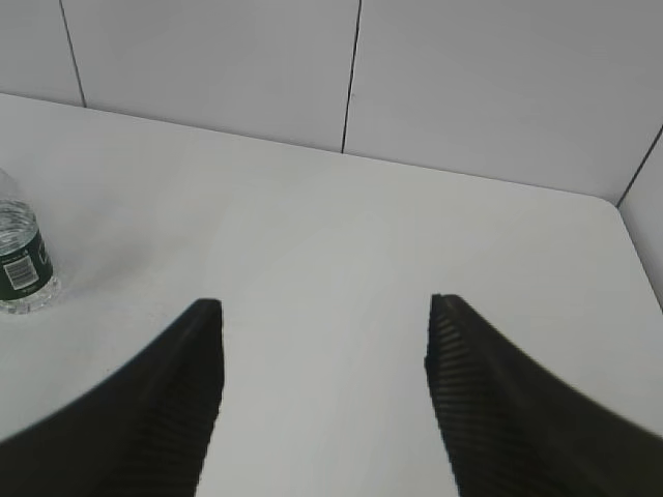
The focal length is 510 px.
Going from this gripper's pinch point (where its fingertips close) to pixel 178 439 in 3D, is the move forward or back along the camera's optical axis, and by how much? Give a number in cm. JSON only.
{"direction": "back", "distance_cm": 3.3}

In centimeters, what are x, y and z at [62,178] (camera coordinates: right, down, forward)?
(-33.3, -6.3, 63.0)

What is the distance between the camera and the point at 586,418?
72mm

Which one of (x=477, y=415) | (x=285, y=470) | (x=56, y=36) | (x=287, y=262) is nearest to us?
(x=477, y=415)

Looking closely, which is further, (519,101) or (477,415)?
(519,101)

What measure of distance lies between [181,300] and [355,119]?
1.143ft

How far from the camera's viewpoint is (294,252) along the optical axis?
1.869 feet

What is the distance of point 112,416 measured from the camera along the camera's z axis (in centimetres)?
7.2

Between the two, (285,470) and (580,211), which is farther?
(580,211)

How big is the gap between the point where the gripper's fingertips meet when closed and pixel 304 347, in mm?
362

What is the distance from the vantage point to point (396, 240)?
1.971ft

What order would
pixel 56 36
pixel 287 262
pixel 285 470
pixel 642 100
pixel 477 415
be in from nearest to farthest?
pixel 477 415 < pixel 285 470 < pixel 287 262 < pixel 642 100 < pixel 56 36

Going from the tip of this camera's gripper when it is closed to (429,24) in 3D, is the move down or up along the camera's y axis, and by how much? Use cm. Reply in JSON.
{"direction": "up", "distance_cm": 26.8}

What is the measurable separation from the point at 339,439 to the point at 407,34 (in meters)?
0.461

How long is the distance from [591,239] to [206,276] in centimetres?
46.8

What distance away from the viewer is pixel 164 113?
2.460ft

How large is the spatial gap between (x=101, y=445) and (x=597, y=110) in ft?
2.281

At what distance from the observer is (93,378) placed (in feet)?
1.405

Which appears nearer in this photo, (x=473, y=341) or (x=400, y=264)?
(x=473, y=341)

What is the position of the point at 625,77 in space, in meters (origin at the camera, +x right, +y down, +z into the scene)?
(0.343, -0.180, 0.604)

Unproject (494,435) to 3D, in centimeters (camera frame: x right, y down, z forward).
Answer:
(2.6, 3.3, 8.2)

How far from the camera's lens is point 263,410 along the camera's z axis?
1.378 ft

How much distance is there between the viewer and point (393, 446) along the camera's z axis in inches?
16.06

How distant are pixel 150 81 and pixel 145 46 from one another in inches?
1.97

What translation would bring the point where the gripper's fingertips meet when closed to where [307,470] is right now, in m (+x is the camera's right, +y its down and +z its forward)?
(-0.019, 0.157, 0.266)

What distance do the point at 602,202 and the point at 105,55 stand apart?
2.344ft

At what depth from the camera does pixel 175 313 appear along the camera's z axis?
1.601 feet
